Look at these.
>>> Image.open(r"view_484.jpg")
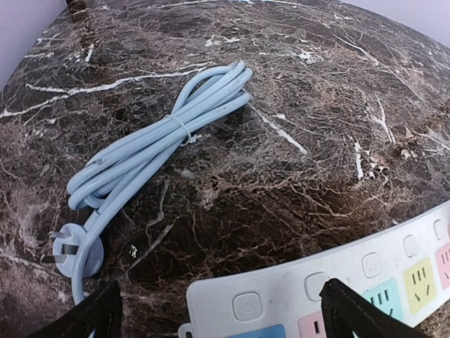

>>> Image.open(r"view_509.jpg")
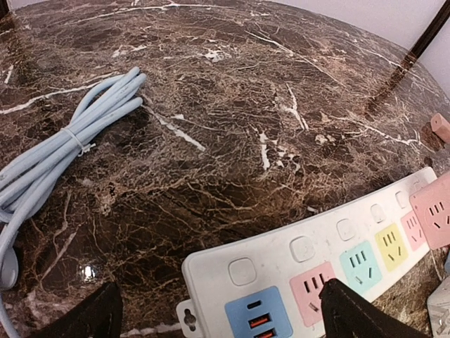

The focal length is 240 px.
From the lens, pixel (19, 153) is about 16 centimetres away.
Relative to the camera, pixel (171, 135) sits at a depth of 20 centimetres.
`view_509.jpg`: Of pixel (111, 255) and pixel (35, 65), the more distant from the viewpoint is pixel (35, 65).
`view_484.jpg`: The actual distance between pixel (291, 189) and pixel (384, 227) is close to 9 centimetres.
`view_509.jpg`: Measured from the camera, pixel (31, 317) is 11 centimetres away.
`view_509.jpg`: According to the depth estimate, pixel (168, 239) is 16 centimetres from the camera.
